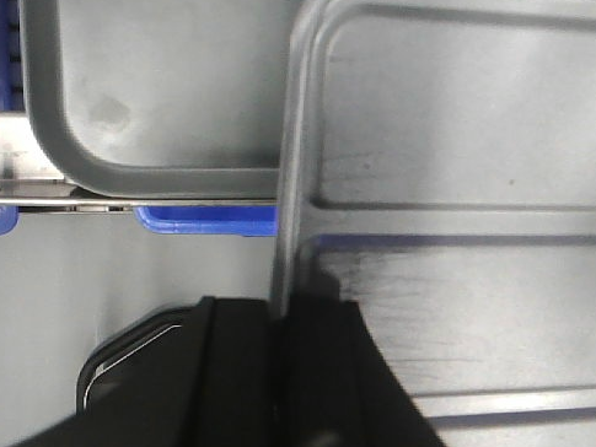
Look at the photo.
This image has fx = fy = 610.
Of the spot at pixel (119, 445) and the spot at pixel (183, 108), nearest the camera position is the spot at pixel (119, 445).
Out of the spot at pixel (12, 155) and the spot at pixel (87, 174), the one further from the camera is the spot at pixel (12, 155).
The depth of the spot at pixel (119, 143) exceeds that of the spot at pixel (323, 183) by 4.3 inches.
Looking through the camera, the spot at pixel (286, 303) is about 4.7 inches away.
